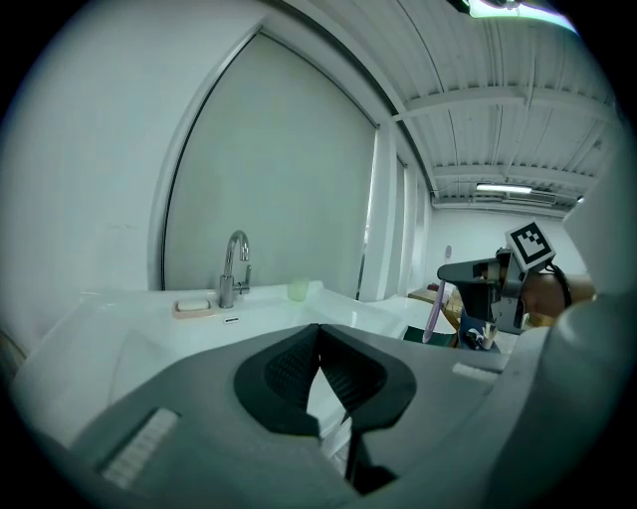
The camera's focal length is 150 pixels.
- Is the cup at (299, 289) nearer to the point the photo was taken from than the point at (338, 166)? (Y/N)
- Y.
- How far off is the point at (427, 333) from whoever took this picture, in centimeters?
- Looks like 21.1 centimeters.
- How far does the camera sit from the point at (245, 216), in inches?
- It's roughly 24.1 inches from the lens.
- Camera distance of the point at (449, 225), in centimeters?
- About 320.3 centimeters.
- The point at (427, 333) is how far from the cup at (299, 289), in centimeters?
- My estimate is 52.3 centimeters.
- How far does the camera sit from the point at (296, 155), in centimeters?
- Roughly 75.8 centimeters.
